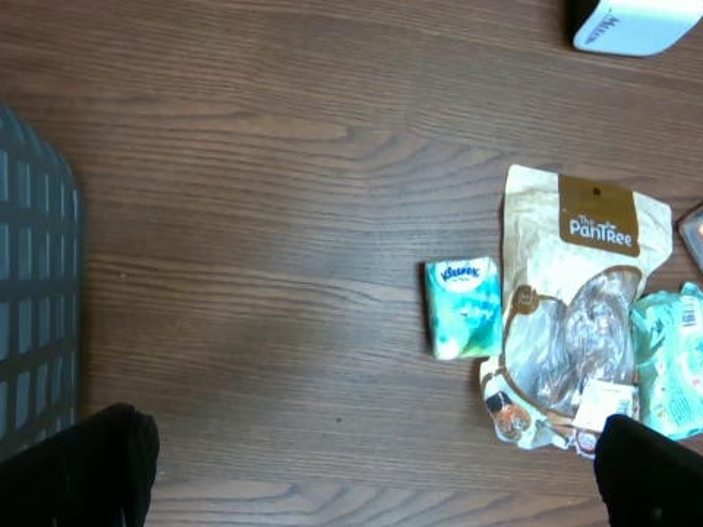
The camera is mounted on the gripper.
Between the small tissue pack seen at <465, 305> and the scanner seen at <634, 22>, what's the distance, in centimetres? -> The distance is about 26.2 cm.
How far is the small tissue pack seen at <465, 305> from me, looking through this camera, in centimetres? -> Around 35.6 cm.
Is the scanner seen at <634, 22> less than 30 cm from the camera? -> no
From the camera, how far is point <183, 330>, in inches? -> It's 14.4 in away.
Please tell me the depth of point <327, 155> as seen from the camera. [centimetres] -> 38.1 cm, roughly.
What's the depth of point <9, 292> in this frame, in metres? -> Close to 0.224 m.
